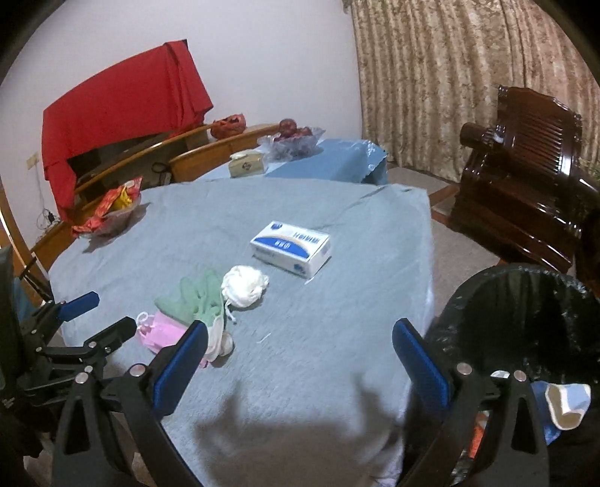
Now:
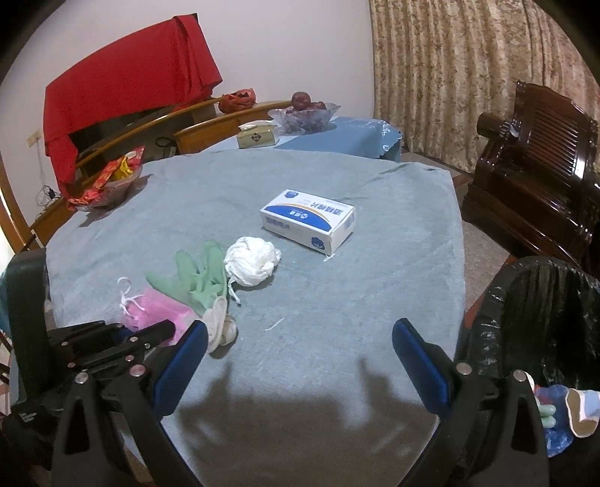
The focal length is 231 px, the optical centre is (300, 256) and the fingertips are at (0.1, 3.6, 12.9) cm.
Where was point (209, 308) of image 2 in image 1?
[209, 326]
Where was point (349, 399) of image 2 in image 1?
[325, 396]
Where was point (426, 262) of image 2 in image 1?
[394, 281]
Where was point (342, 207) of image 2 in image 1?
[319, 236]
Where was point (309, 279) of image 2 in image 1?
[293, 300]
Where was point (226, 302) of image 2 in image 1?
[223, 320]
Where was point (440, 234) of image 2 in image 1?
[408, 254]
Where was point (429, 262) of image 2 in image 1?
[397, 280]
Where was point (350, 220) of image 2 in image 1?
[326, 247]
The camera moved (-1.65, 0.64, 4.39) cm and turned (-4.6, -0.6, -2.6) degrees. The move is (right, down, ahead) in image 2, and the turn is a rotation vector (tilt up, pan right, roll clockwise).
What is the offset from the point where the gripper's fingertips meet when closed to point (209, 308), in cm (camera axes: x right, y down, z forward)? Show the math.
In image 1: (209, 326)
Lens distortion: small
With the camera's turn undone = (209, 326) rotated by (4.6, 0.6, 2.6) degrees = (211, 302)
Parallax in y = 302 − 308 = -6 px, too small to triangulate
Estimated depth ≈ 18.4 cm
Right of the camera ≈ -7.8 cm
Down from the camera ≈ 4.5 cm
From the fingertips = (right, down, depth) − fingertips = (-7.8, 4.5, 18.4) − (0.1, 3.6, 12.9) = (-7.9, 0.9, 5.5) cm
If I closed now, would that point be between the fingertips? no
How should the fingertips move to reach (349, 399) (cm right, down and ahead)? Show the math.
In image 1: (325, 396)
Lens distortion: too large to triangulate
Estimated depth ≈ 13.4 cm
Right of the camera ≈ 3.4 cm
Down from the camera ≈ 9.8 cm
From the fingertips = (right, down, depth) − fingertips = (3.4, 9.8, 13.4) − (0.1, 3.6, 12.9) = (3.3, 6.2, 0.5) cm
If I closed now, would that point be between the fingertips? no
